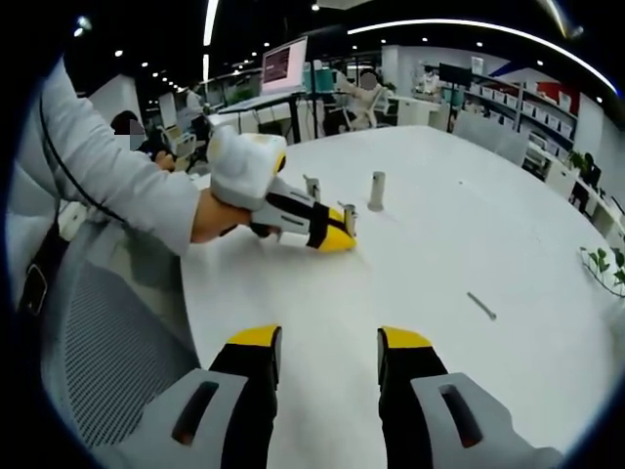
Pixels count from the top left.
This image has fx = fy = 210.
From the lens, the surface at (401, 342) is about 9 cm away.
In camera coordinates, the surface at (278, 217) has a depth of 21 cm.
Relative to the surface at (344, 179), the surface at (430, 106) is further back by 227 cm.
Along the camera's viewing axis, the surface at (370, 137) is 67 cm out.
The distance from the camera to the surface at (215, 265) comes out to 26 cm.
The distance from the camera to the surface at (196, 100) is 234 cm.
